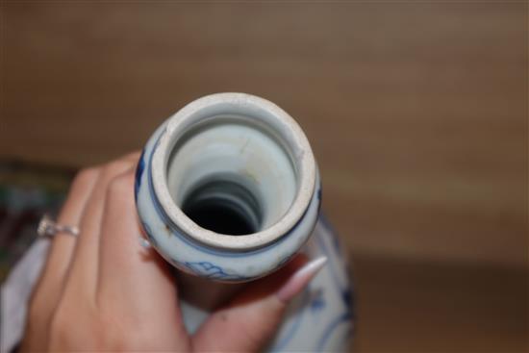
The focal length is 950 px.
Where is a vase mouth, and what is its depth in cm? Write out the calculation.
Location: (234, 178)
Endpoints: (157, 145), (311, 195)
Span in pixels = √((311 − 157)² + (195 − 145)²) = 162 px
True span ≈ 5.5 cm
Depth = focal length × true span / span in pixels = 950 × 5.5 / 162 = 32.3 cm
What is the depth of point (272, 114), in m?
0.310
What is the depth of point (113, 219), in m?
0.374
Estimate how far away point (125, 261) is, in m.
0.365
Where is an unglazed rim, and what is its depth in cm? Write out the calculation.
Location: (276, 124)
Endpoints: (161, 138), (311, 195)
Span in pixels = √((311 − 161)² + (195 − 138)²) = 160 px
True span ≈ 5.2 cm
Depth = focal length × true span / span in pixels = 950 × 5.2 / 160 = 30.9 cm
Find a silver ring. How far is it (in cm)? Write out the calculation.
Location: (54, 228)
Endpoints: (38, 225), (78, 231)
Span in pixels = √((78 − 38)² + (231 − 225)²) = 40 px
True span ≈ 1.8 cm
Depth = focal length × true span / span in pixels = 950 × 1.8 / 40 = 42.8 cm
